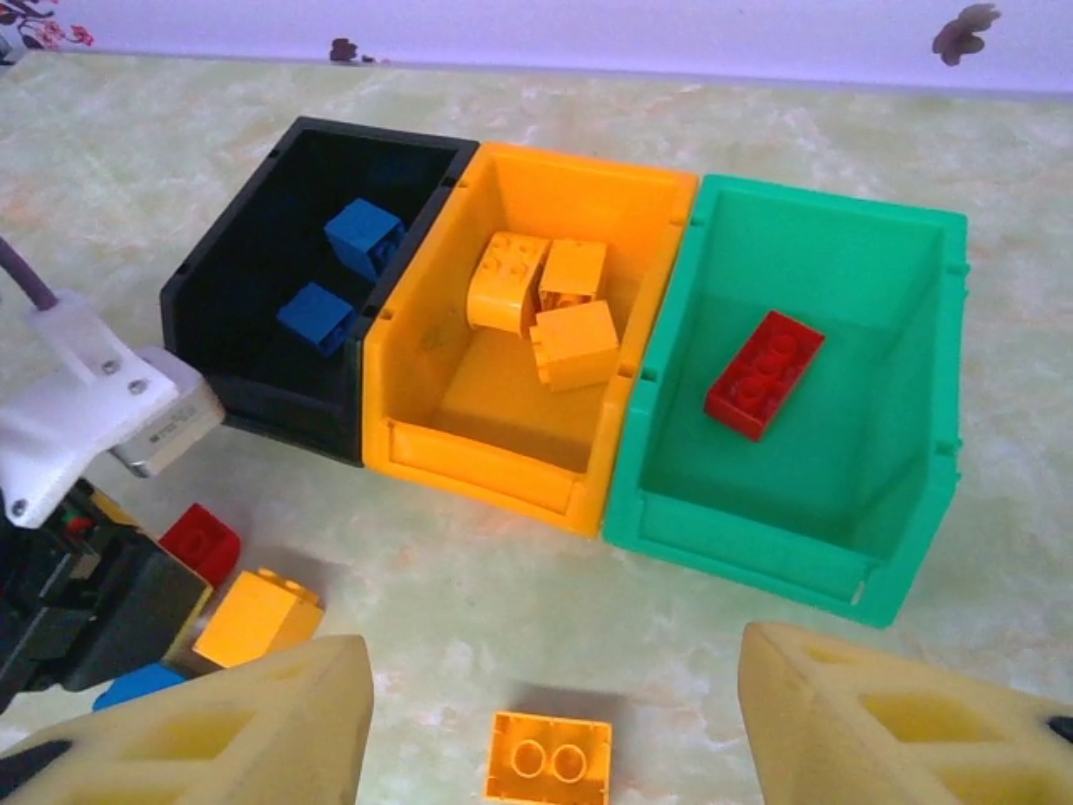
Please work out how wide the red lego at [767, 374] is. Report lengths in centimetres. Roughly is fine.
It measures about 3 cm.
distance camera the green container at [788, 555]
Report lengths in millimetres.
Around 264 mm.
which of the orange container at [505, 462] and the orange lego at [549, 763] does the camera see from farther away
The orange container is further away.
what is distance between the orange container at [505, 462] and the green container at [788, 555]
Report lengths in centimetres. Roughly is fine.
Just about 13 cm.
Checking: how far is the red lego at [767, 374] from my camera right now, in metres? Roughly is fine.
Estimated at 0.32 m.
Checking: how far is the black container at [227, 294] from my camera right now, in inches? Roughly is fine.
Its depth is about 14 in.
